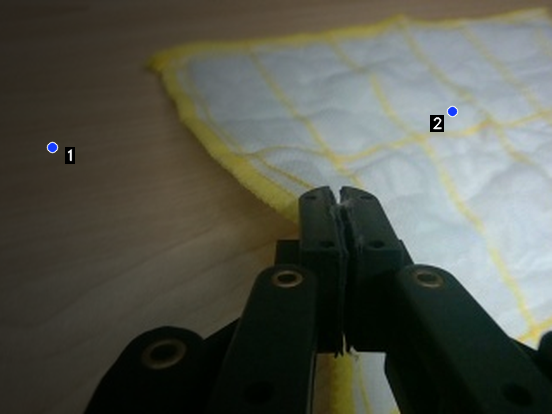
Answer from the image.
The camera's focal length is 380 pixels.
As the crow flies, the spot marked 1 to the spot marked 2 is 186 millimetres.
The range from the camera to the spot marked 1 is 151 millimetres.
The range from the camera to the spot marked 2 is 191 millimetres.
